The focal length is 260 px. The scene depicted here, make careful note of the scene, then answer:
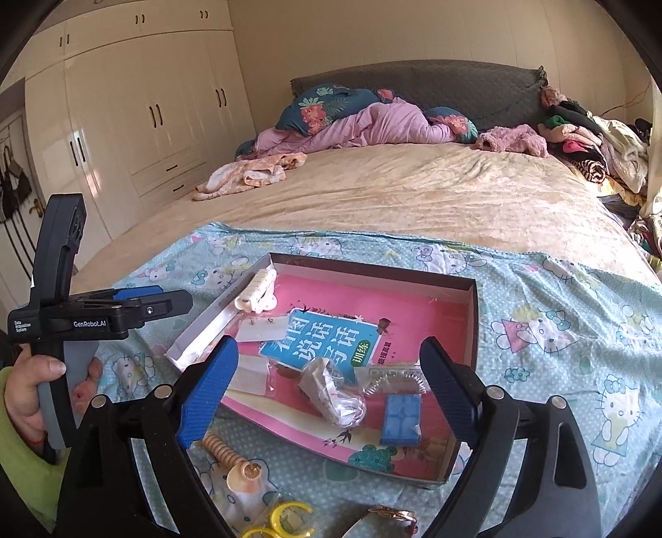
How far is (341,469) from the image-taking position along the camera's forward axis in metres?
0.163

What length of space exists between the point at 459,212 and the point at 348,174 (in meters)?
0.455

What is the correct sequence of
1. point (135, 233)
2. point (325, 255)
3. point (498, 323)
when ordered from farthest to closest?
point (135, 233) > point (325, 255) > point (498, 323)

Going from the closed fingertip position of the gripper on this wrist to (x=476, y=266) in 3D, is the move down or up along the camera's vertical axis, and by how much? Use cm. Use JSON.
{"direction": "up", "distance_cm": 4.5}

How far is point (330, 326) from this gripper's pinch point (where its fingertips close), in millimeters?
165

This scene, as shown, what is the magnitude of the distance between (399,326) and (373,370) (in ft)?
0.262

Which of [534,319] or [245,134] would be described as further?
[245,134]

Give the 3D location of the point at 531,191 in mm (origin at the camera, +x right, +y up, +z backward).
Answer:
(599, 236, -543)

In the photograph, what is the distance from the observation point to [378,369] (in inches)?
8.31

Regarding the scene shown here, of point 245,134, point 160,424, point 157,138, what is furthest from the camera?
point 245,134

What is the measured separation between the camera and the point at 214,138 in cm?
215.0

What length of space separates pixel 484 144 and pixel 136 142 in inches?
96.49

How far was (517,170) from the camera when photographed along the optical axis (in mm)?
705

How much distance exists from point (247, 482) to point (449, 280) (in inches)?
11.78

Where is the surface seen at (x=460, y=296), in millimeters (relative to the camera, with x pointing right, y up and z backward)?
(160, -29, -278)

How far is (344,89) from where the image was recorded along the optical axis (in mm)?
1311

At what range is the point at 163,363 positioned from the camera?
262mm

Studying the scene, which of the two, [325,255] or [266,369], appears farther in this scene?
[325,255]

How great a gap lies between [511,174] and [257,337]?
3.001 feet

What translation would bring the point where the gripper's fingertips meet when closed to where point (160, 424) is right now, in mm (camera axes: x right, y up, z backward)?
(-53, -10, 75)

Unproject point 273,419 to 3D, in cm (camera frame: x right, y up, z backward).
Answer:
(-5.1, -13.6, -20.3)

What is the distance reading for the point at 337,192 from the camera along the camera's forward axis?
684 millimetres

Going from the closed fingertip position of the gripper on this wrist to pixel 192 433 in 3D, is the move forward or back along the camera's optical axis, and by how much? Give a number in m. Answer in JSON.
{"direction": "back", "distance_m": 0.064}

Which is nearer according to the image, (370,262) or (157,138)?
(370,262)

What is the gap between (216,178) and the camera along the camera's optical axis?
3.283ft

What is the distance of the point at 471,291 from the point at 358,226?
0.910ft

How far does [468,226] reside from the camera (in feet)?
1.425
